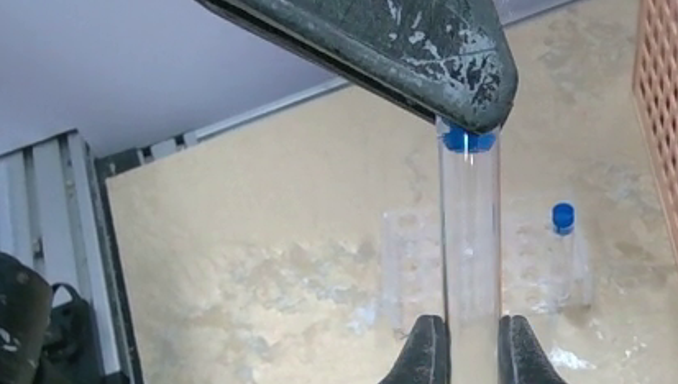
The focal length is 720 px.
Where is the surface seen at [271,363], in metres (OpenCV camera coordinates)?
(-0.042, 0.111, 0.471)

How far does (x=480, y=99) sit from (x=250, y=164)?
0.489 metres

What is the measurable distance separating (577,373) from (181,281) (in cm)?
28.8

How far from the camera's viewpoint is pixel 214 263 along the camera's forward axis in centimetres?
54.3

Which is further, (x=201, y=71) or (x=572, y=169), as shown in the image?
(x=201, y=71)

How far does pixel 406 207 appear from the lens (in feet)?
1.752

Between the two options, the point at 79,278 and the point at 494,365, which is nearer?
the point at 494,365

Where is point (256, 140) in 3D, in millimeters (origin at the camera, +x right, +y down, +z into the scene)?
(-65, -42, 628)

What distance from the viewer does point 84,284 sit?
1.817 ft

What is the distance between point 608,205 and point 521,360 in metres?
0.413

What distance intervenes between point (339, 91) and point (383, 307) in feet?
0.793

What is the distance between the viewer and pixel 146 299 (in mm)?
535

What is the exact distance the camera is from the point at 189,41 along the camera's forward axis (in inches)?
25.80

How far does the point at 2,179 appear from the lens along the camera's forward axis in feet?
2.151

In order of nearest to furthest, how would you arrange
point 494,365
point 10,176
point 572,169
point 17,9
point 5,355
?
point 494,365 < point 5,355 < point 572,169 < point 17,9 < point 10,176

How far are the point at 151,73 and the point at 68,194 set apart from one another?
124mm

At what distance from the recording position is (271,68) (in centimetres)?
69.0

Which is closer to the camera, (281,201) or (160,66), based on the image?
(281,201)

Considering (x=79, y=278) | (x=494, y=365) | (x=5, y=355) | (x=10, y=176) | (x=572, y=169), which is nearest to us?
(x=494, y=365)

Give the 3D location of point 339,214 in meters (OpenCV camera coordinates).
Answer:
(0.002, 0.017, 0.547)

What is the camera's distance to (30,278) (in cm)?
40.5

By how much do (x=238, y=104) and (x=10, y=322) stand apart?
0.359 meters

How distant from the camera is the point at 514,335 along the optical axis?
122mm
